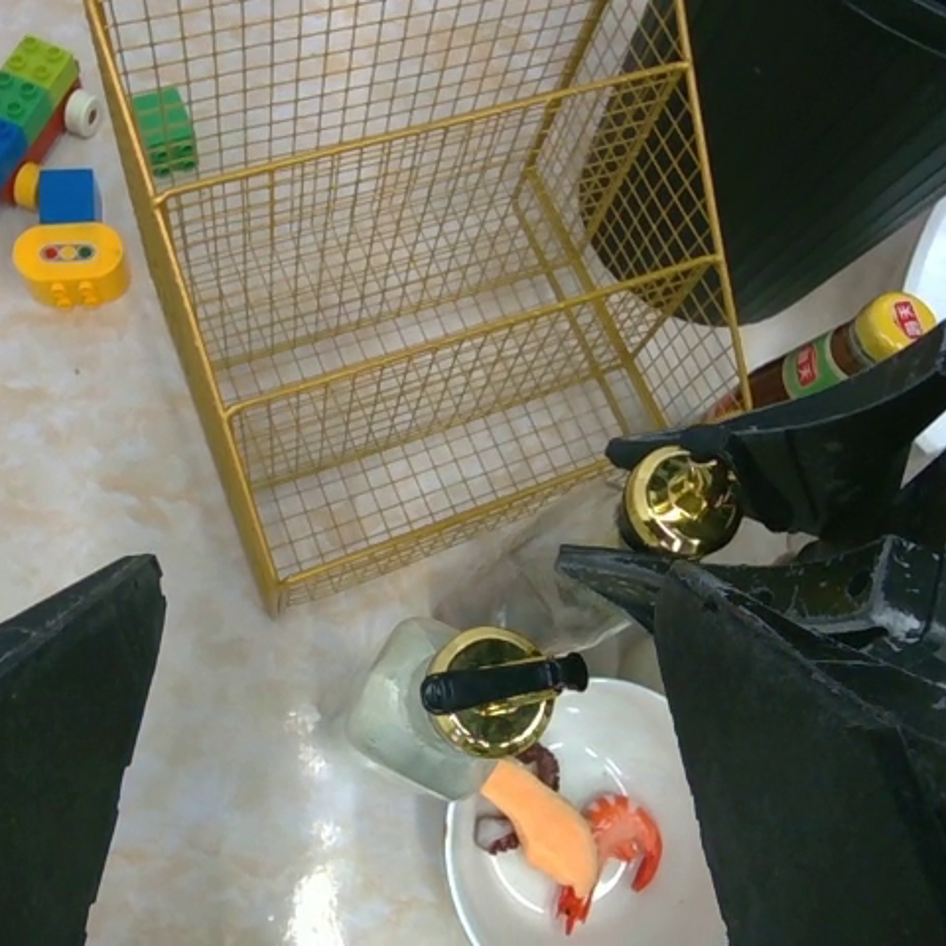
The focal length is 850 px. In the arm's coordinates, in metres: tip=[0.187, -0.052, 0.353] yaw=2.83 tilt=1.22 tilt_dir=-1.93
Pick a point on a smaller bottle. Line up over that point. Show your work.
Smaller bottle: pixel (893, 320)
Where the gripper would land: (315, 719)
Offset right in the image: about 0.240 m
Offset up in the image: about 0.159 m
Image right, in the arm's axes = (cos(yaw), sin(yaw)) = (cos(2.83), sin(2.83)) = (-0.952, 0.307)
Image up, in the arm's axes = (-sin(yaw), cos(yaw)) = (-0.307, -0.952)
Move = offset right * image right + offset up * image up = 0.240 * (-0.952, 0.307) + 0.159 * (-0.307, -0.952) = (-0.277, -0.078) m
Target = tip + move = (0.187, -0.052) + (-0.277, -0.078) = (-0.090, -0.130) m
Length of the move = sqrt((-0.277)^2 + (-0.078)^2) = 0.288 m
Lined up before the move (within 0.02 m)? 0.288 >= 0.02, so no
